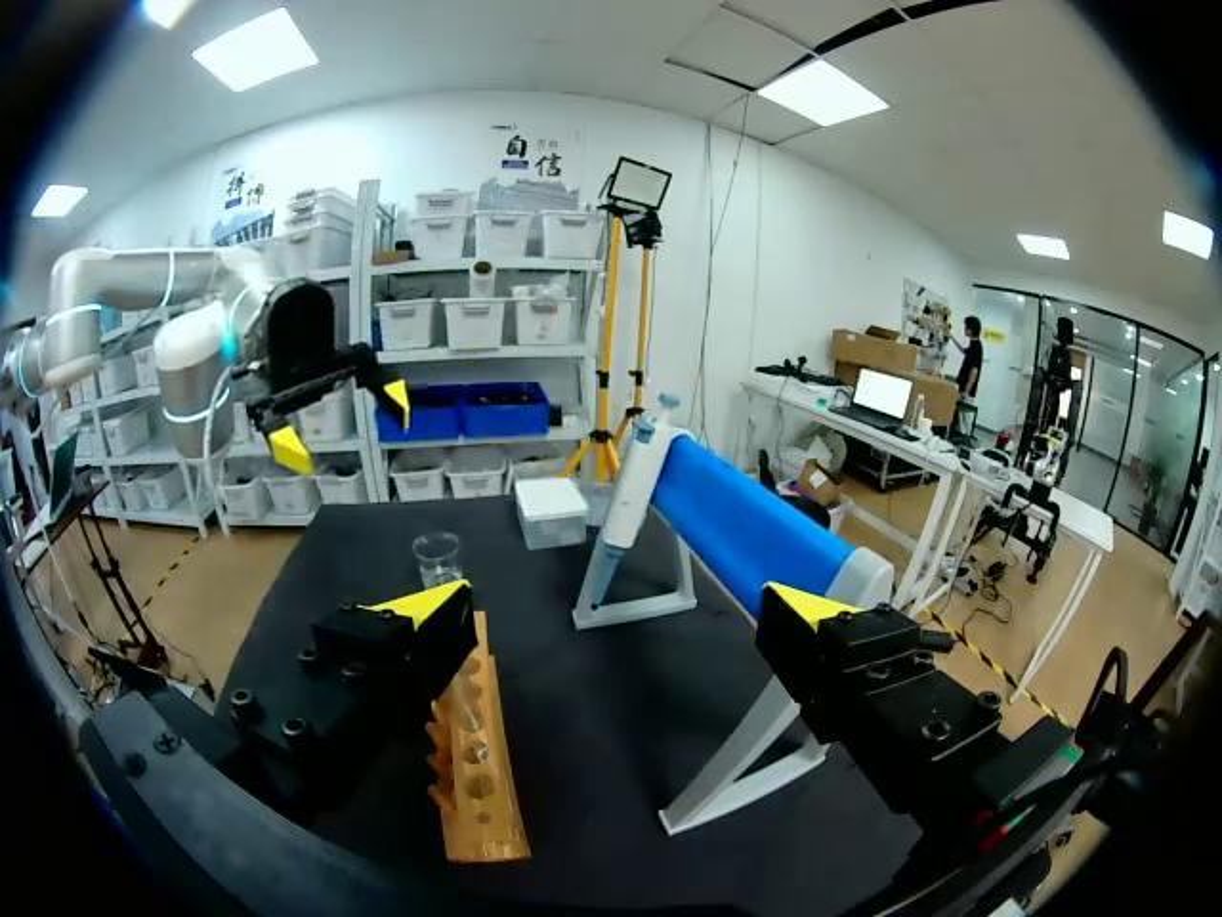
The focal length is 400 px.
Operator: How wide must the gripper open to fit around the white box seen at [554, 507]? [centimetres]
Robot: 10.7 centimetres
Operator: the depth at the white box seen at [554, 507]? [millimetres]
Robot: 640 millimetres
